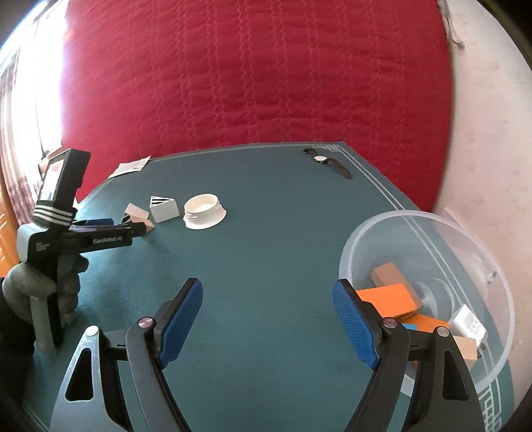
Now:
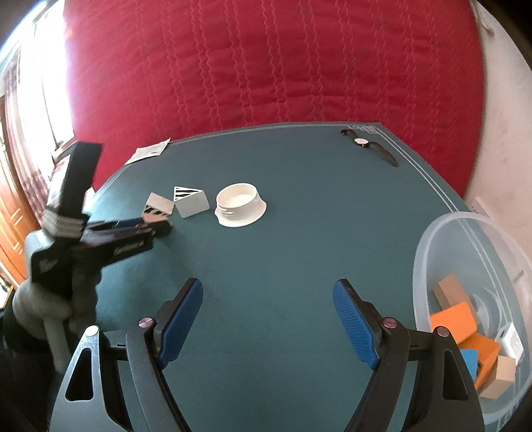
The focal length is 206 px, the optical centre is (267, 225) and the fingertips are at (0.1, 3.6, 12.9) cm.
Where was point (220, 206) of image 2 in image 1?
[187, 212]
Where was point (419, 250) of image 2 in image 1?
[350, 240]
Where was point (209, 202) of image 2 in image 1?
[179, 210]
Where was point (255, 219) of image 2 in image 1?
[215, 223]
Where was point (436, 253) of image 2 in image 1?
[372, 245]
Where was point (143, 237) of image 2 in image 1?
[122, 233]
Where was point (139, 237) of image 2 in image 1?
[119, 232]
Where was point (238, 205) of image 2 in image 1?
[202, 211]
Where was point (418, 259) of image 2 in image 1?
[347, 248]
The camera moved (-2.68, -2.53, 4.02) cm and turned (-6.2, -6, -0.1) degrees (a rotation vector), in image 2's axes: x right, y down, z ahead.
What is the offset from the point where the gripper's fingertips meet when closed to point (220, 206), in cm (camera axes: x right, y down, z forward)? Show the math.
Match in image 1: (187, 212)
Lens distortion: small
With the camera's turn undone = (187, 212) rotated by (6.2, 6, 0.1) degrees = (210, 190)
Shift in y = 190 - 206 = -16 px
Pixels from centre = 190 - 225 = -35 px
Depth = (focal length * move down - pixels from centre * move ahead) / shift = (206 * (-2.53) - (-35) * 4.02) / (-16) = (-521.18 - (-140.7)) / (-16) = -380.48 / (-16) = 23.8 cm
Right of the camera = (x - centre x) * depth / focal length = (220 - 267) * 23.8 / 206 = -5.4 cm
Down from the camera = (y - centre y) * depth / focal length = (206 - 225) * 23.8 / 206 = -2.2 cm
From the fingertips = (right, down, depth) - fingertips = (-5.4, -2.2, 23.8) - (0.1, 3.6, 12.9) = (-5.5, -5.8, 10.9) cm
Between the fingers? no
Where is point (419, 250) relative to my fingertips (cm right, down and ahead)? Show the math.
Match in image 1: (350, 240)
Lens distortion: too large to triangulate
Depth: about 13.6 cm
Right of the camera: about 12.7 cm
Down from the camera: about 2.0 cm
From the fingertips = (right, down, depth) - fingertips = (12.7, 2.0, 13.6) - (0.1, 3.6, 12.9) = (12.6, -1.6, 0.7) cm
Between the fingers? no
